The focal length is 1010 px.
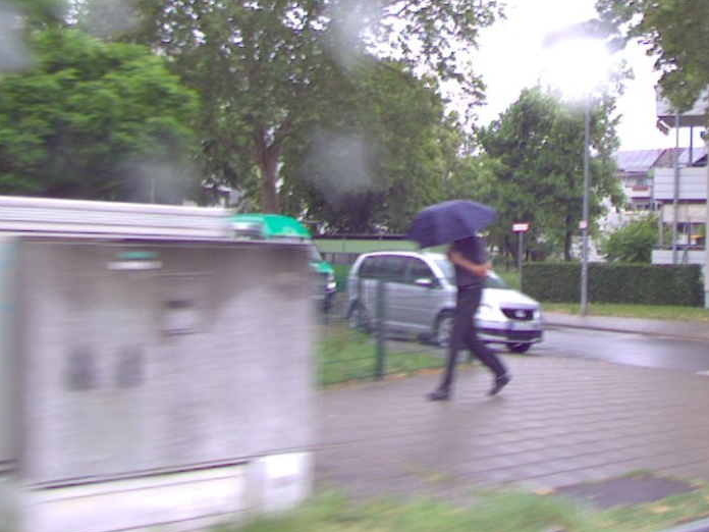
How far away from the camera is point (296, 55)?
117ft

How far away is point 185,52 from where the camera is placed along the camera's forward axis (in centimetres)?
4003

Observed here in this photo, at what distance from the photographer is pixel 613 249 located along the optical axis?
3777 cm

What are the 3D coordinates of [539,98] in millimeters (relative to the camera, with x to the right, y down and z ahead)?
(11491, -9930, 61579)

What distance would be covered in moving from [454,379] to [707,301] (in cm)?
2113

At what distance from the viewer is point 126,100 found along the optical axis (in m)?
17.4

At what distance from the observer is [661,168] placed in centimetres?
3247

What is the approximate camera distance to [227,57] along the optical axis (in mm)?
35732

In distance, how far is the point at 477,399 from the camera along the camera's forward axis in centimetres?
960

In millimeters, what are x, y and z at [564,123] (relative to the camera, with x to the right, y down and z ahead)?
(12344, -7986, 58168)

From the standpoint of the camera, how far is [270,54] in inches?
1494

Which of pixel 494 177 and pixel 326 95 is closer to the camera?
pixel 326 95

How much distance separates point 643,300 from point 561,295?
2.55 m

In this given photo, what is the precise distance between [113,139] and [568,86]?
59196 mm

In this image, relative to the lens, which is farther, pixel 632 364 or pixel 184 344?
pixel 632 364

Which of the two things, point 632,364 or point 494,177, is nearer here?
point 632,364

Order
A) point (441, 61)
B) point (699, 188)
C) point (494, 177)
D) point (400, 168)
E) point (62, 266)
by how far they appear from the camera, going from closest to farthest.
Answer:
1. point (62, 266)
2. point (699, 188)
3. point (441, 61)
4. point (400, 168)
5. point (494, 177)

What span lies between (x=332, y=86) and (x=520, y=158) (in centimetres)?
2650

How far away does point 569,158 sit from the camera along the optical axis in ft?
196

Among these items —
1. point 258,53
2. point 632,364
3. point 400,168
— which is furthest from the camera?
point 400,168

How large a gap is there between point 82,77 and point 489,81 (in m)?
29.2

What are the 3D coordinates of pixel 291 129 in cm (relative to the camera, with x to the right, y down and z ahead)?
(-255, -554, 4331)

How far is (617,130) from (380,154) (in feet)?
112
